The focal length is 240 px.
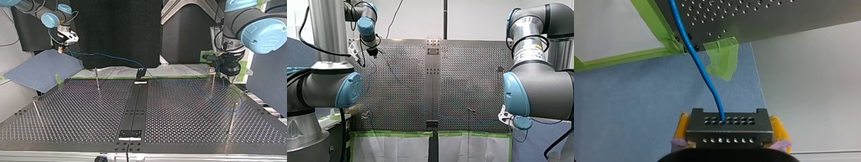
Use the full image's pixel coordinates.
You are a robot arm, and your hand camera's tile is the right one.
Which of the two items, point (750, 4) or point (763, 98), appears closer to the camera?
point (750, 4)

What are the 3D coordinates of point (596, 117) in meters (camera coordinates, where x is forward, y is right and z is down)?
(0.741, -0.368, 0.114)

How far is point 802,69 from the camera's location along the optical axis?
2.098 ft

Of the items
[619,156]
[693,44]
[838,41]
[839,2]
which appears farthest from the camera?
[619,156]

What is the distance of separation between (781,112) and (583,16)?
1.814 feet

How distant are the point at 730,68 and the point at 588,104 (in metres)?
0.49

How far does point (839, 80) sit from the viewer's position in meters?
0.64

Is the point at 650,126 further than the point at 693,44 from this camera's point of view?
Yes

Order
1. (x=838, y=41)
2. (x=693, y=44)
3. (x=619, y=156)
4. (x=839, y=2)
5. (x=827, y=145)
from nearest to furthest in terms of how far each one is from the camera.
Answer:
1. (x=839, y=2)
2. (x=693, y=44)
3. (x=838, y=41)
4. (x=827, y=145)
5. (x=619, y=156)

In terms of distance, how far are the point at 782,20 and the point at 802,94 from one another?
31.3cm

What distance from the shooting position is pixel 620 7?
45.6 centimetres

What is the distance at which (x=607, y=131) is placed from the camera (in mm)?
755

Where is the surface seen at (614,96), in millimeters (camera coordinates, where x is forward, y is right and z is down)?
(708, -299, 46)

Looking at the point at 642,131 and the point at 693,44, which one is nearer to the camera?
the point at 693,44

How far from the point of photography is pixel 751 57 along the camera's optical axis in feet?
2.08

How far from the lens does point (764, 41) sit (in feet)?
2.08

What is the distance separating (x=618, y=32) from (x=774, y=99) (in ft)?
1.46

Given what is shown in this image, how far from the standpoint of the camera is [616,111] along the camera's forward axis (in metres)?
0.73

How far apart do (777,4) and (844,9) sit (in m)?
0.11

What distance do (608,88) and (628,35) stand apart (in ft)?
0.83

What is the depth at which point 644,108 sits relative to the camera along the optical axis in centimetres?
71.6

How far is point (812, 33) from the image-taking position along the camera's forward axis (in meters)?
0.60

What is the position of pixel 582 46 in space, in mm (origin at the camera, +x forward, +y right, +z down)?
(565, -310, -80)
